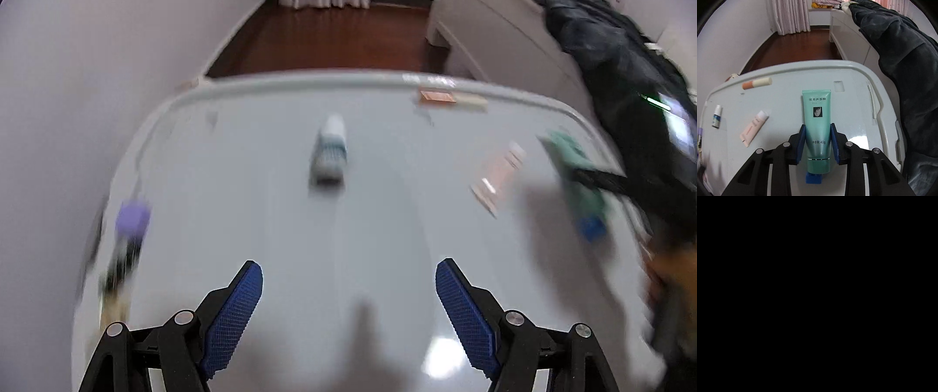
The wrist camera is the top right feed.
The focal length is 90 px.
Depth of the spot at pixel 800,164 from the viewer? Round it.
Approximately 12 centimetres
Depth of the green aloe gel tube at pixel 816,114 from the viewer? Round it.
Approximately 12 centimetres
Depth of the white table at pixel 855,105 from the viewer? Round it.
Approximately 17 centimetres
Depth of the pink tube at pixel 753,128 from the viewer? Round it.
Approximately 14 centimetres
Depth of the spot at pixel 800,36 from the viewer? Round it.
Approximately 118 centimetres
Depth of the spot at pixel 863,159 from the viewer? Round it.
Approximately 6 centimetres
